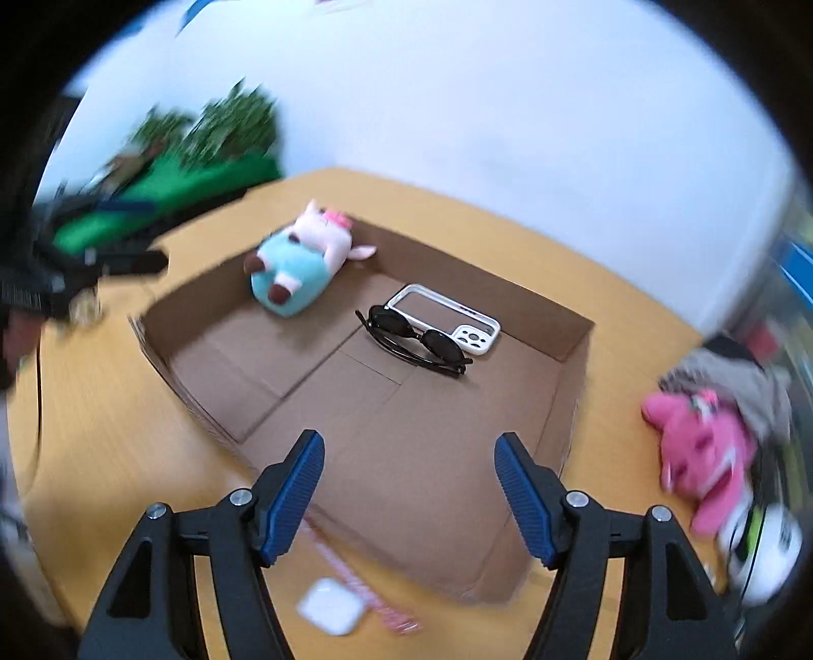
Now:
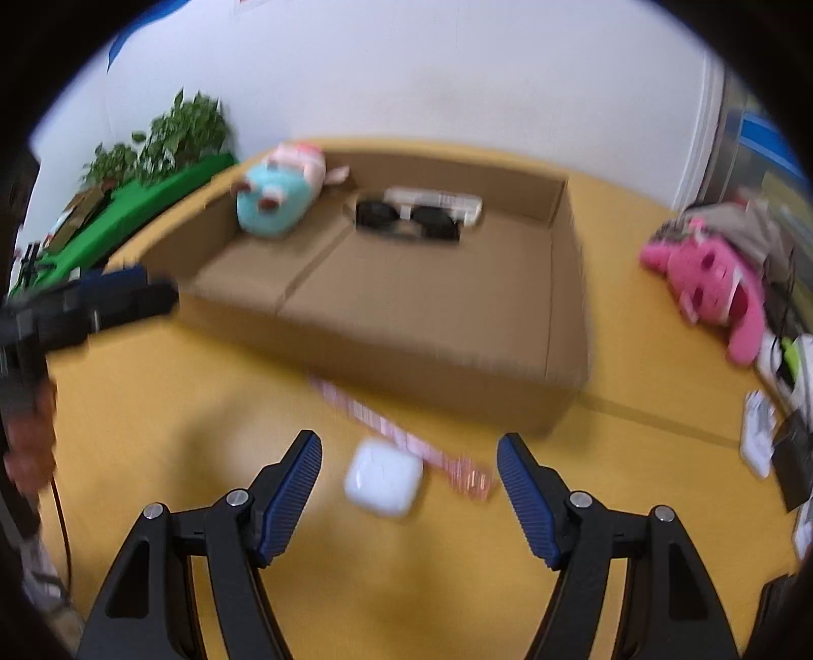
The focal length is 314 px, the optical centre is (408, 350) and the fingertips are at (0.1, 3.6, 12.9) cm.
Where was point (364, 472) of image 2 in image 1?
[316, 599]
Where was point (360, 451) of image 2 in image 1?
[317, 586]
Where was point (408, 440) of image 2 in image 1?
[358, 585]
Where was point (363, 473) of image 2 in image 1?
[316, 599]
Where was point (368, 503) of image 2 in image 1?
[315, 621]
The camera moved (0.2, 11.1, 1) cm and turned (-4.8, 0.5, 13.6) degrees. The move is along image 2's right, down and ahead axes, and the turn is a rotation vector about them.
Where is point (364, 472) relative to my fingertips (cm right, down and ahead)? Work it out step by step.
Match in image 1: (316, 599)
Lens distortion: too large to triangulate
Depth by eye ≈ 16.4 cm
Right of the camera ≈ -2.5 cm
Down from the camera ≈ 6.8 cm
From the fingertips = (right, down, depth) - fingertips = (-2.5, 6.8, 16.4) - (0.1, 3.6, 12.9) = (-2.6, 3.2, 3.5) cm
Is that point where the fingertips would close? no
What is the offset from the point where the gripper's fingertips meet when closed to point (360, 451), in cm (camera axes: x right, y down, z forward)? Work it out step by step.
Match in image 1: (317, 586)
Lens distortion: too large to triangulate
Depth by eye ≈ 17.8 cm
Right of the camera ≈ -2.9 cm
Down from the camera ≈ 6.0 cm
From the fingertips = (right, down, depth) - fingertips = (-2.9, 6.0, 17.8) - (0.1, 3.6, 12.9) = (-3.0, 2.4, 4.9) cm
Is that point where the fingertips would close? no
